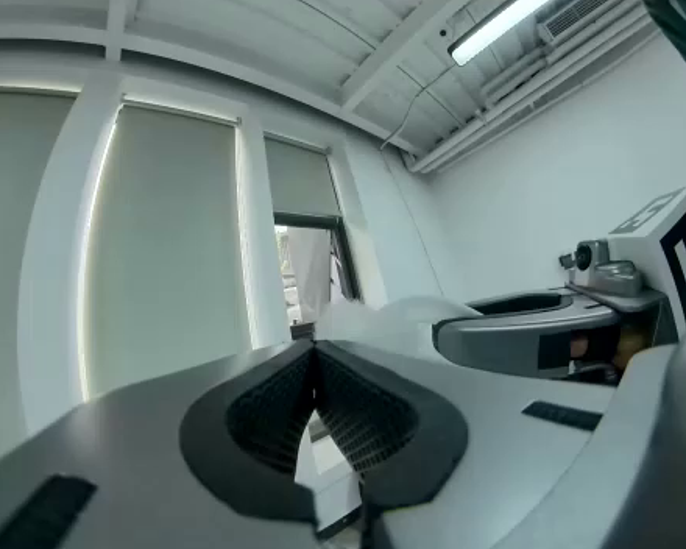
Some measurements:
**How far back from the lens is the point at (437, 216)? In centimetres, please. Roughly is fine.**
258 centimetres.

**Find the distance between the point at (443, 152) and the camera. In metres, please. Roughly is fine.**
2.26 metres.

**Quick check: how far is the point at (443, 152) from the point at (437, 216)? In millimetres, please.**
715 millimetres.

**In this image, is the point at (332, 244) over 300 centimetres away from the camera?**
Nope.

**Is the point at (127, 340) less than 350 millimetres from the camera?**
Nope.

